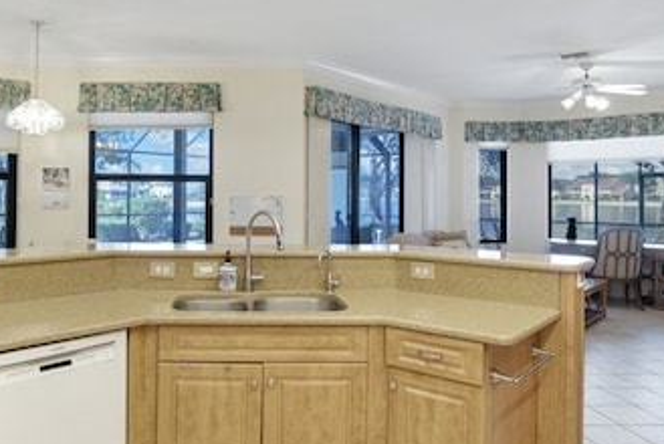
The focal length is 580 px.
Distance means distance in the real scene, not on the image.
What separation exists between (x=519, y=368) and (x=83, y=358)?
1.70 m

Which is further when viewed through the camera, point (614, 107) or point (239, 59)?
point (614, 107)

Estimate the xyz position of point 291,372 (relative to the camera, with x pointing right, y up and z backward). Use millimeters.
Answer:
(-180, -602, -2369)

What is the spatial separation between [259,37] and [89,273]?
2.85 meters

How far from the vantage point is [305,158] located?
5784 millimetres

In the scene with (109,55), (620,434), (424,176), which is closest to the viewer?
(620,434)

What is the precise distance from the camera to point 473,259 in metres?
2.87

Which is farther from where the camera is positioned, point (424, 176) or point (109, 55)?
point (424, 176)

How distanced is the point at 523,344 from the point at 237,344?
3.80 feet

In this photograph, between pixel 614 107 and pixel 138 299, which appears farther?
pixel 614 107

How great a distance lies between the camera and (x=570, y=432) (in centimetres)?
266

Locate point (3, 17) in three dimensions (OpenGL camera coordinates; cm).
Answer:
(-249, 155, -396)

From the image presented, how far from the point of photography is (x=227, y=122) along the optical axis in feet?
18.1

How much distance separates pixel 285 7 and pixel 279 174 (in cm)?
189

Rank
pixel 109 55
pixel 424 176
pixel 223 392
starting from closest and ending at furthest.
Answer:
pixel 223 392 < pixel 109 55 < pixel 424 176

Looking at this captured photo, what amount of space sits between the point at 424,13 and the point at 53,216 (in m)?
3.75

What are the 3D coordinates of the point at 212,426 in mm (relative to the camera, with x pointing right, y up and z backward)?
(-494, -822, -2328)

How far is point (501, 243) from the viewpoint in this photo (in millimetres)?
8845

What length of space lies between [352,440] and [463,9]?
10.3 ft

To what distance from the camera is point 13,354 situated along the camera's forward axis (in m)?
1.81

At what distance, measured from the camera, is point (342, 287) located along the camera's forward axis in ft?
9.83

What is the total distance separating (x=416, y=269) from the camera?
304 centimetres

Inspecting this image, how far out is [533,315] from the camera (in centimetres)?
255
